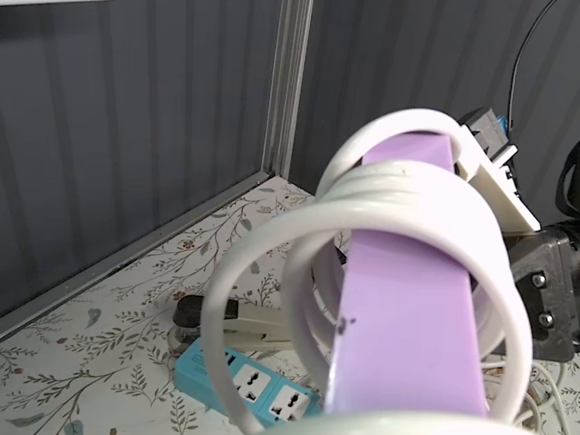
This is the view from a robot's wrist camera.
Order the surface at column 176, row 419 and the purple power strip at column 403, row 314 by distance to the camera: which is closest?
purple power strip at column 403, row 314
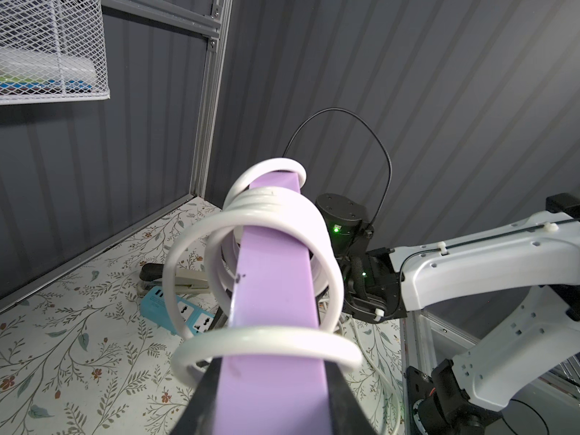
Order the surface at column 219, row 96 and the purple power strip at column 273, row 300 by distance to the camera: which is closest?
purple power strip at column 273, row 300
